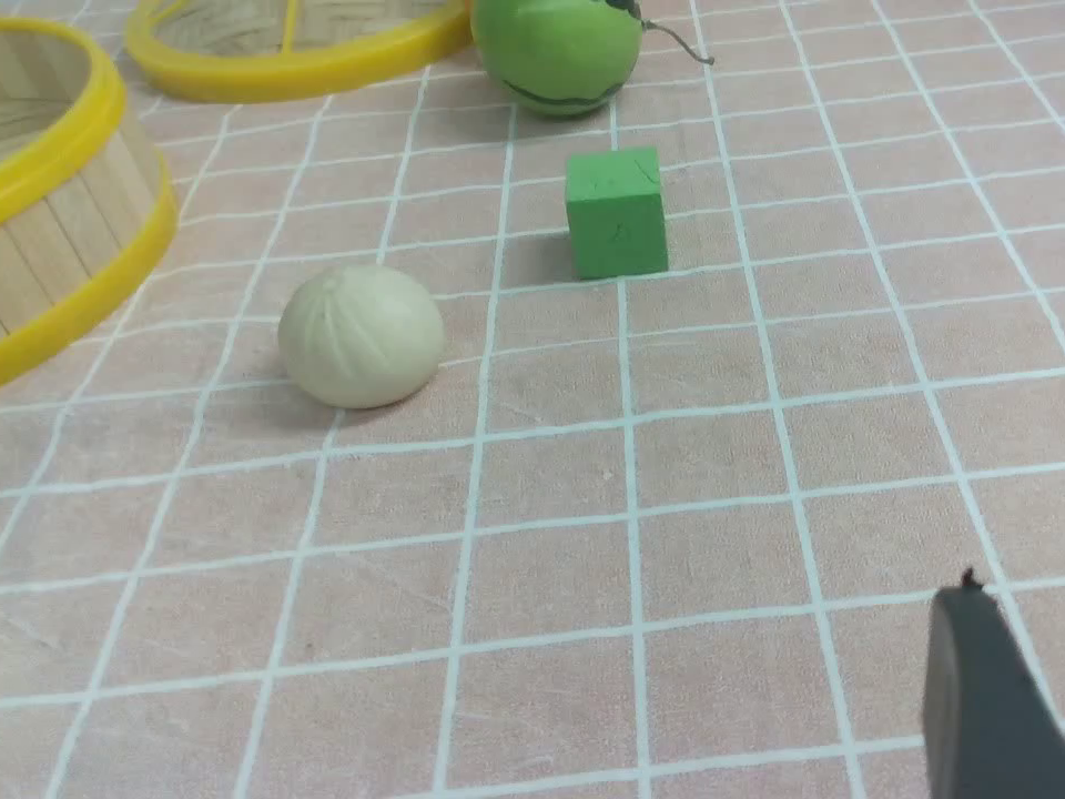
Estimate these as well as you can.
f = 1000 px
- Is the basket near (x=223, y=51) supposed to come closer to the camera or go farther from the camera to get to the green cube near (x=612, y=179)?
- closer
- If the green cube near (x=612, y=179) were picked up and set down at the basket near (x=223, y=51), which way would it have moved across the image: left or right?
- left
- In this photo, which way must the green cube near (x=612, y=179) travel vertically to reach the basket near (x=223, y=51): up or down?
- up
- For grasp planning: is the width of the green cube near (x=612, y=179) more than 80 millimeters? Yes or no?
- no
